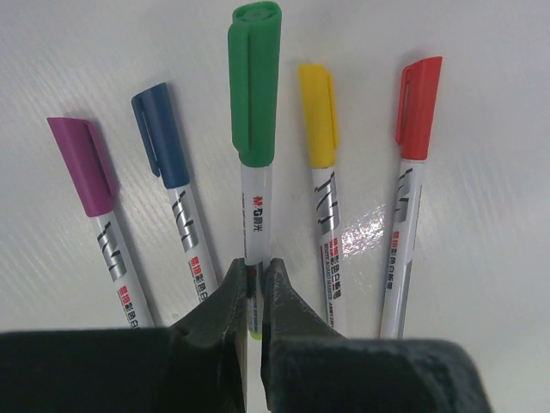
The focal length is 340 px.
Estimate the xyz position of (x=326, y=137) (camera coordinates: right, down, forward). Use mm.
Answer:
(19, -30, 137)

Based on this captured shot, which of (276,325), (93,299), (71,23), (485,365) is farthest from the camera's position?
(485,365)

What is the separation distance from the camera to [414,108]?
0.14m

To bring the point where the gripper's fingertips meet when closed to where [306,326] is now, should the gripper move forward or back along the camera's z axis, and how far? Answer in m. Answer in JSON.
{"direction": "back", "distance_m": 0.068}

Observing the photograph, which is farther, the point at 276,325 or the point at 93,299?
the point at 93,299

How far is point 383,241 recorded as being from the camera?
0.528 ft

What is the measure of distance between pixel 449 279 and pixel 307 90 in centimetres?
11.8

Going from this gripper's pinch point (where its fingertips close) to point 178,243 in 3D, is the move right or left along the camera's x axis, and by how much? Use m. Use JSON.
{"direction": "left", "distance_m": 0.038}

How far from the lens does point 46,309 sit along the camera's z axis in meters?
0.16

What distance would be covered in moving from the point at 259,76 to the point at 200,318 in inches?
2.44

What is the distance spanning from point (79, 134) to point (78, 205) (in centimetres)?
3.2

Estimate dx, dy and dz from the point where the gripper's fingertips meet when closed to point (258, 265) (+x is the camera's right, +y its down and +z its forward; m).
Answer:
(0.000, -0.003, -0.020)

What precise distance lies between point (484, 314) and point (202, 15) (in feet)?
0.65

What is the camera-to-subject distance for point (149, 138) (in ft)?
0.44

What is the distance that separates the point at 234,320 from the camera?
8.4cm

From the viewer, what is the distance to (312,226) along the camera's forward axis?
0.512ft

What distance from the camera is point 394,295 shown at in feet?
0.53

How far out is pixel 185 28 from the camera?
5.16 inches

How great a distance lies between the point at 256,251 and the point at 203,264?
3.7 centimetres

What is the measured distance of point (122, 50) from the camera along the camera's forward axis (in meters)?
0.13

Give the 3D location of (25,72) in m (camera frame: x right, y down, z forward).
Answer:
(-0.101, -0.054, 0.131)

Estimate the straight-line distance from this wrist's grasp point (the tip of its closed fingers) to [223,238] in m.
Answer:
0.02

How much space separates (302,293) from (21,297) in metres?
0.13

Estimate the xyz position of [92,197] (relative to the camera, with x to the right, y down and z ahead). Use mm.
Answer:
(-77, -5, 136)

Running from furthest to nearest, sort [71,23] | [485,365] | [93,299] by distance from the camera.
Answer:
1. [485,365]
2. [93,299]
3. [71,23]

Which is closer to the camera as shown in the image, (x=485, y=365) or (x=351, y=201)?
(x=351, y=201)
